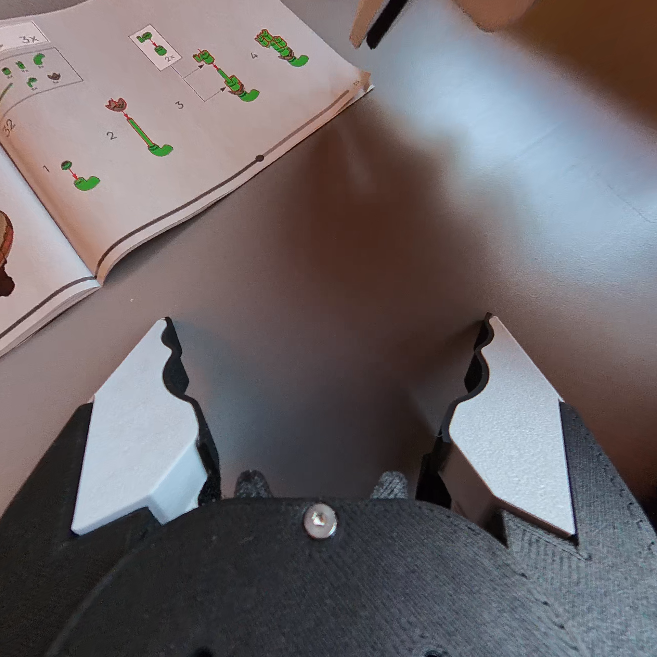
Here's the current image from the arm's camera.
depth of the point at (442, 464): 7.0 cm.
depth at the point at (556, 414): 7.4 cm.
deeper object, the point at (480, 379) vs the point at (501, 156): The point at (501, 156).
